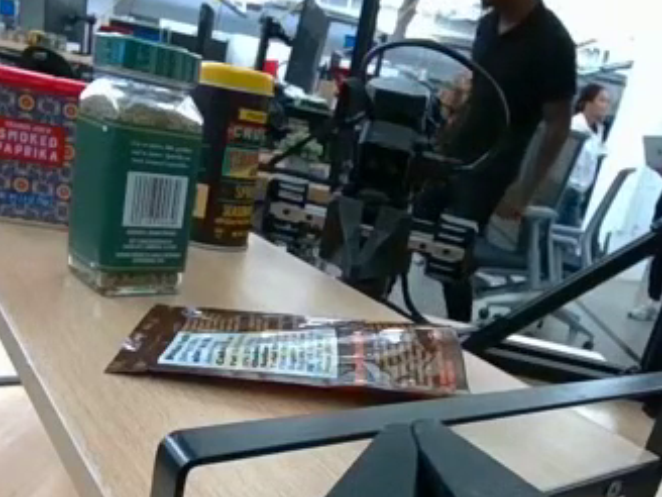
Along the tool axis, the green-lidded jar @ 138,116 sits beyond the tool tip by 18.9 cm.
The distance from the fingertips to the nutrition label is 13.6 cm.
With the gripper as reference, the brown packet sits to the left.
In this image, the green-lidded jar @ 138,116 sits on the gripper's left.
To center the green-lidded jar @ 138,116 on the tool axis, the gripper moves 9.8 cm to the left and 4.8 cm up.
